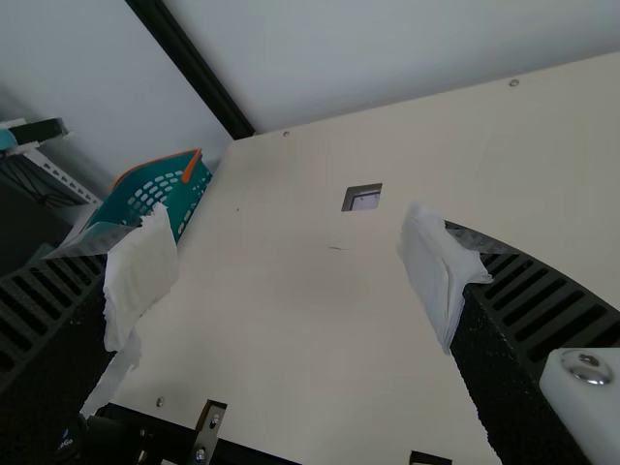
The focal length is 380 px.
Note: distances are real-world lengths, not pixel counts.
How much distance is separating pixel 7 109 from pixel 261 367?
1.227 m

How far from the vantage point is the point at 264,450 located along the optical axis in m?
0.441

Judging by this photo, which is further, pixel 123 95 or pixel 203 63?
pixel 123 95

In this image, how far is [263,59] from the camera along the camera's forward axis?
0.763 m

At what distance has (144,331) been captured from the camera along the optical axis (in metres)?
0.664

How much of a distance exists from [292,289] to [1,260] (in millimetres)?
969

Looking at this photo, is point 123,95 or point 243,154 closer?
point 243,154

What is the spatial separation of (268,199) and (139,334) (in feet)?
1.094

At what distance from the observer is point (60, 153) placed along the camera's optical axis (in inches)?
51.11

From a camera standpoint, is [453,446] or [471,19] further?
[471,19]

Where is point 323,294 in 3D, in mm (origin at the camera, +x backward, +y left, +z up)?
(-531, -17, -88)

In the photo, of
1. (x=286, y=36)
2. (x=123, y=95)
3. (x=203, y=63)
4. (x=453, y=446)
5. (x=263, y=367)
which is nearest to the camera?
(x=453, y=446)

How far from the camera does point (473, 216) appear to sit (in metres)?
0.489

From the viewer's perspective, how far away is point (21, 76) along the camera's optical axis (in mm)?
1014

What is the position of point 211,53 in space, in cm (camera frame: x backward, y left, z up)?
(-78.6, 20.6, 37.1)

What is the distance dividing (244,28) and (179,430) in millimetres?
690

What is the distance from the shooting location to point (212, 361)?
1.817ft

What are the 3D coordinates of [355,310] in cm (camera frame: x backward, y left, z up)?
(-49.3, -5.8, -10.2)

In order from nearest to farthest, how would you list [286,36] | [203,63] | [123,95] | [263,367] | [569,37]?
1. [263,367]
2. [569,37]
3. [286,36]
4. [203,63]
5. [123,95]

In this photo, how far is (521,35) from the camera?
591 millimetres

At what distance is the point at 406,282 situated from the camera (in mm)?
484

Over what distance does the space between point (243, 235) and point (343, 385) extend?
34.0cm

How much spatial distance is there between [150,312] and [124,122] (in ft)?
2.062
